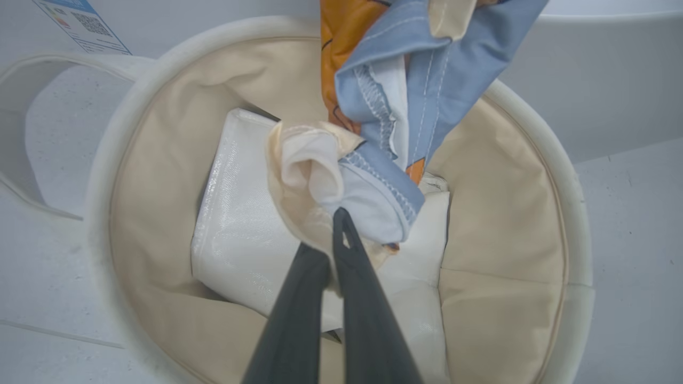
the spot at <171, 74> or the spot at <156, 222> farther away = spot at <156, 222>
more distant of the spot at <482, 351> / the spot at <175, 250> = spot at <175, 250>
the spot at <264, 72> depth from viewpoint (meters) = 0.199
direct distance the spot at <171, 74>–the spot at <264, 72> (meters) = 0.063
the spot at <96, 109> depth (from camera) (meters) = 0.341
